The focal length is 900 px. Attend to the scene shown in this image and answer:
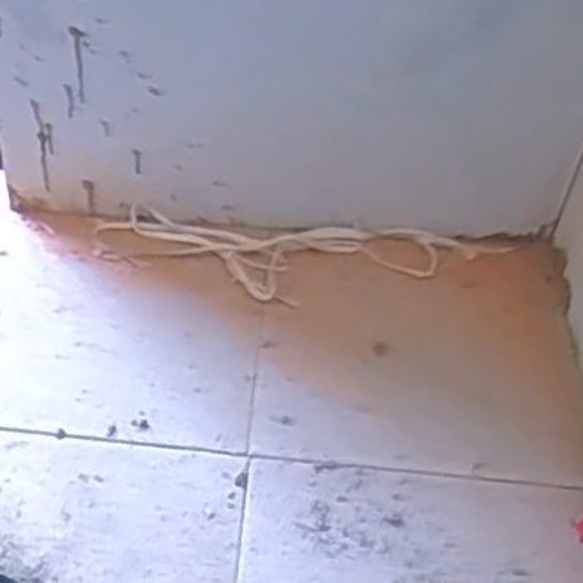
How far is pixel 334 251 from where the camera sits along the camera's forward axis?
2.708 feet

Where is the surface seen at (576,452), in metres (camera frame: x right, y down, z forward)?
(0.213, 0.121, 0.683)

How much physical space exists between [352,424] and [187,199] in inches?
10.87

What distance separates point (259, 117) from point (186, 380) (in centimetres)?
24.2

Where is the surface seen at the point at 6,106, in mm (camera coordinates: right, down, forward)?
(-245, -159, 764)

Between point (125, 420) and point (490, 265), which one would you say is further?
point (490, 265)

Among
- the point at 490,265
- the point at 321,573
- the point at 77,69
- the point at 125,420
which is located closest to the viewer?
the point at 321,573

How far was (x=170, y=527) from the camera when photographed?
602mm

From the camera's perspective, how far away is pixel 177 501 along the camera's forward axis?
0.617 meters

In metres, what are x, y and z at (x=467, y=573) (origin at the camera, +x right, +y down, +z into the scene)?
(0.118, 0.189, 0.600)

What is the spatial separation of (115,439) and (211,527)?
0.338ft

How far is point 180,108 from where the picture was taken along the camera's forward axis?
76.8cm

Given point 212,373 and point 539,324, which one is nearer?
point 212,373

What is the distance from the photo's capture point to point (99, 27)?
711mm

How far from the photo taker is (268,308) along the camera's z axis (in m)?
0.773

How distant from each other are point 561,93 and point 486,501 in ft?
1.116

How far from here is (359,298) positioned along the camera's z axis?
0.786m

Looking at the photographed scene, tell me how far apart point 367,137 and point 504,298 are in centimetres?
18.5

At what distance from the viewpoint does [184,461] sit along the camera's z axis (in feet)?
2.115

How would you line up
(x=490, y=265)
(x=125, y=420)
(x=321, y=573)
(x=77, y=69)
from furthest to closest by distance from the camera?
1. (x=490, y=265)
2. (x=77, y=69)
3. (x=125, y=420)
4. (x=321, y=573)

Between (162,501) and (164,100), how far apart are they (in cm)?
34.0

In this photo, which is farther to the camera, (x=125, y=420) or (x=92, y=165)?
(x=92, y=165)

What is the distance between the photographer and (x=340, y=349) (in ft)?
2.432
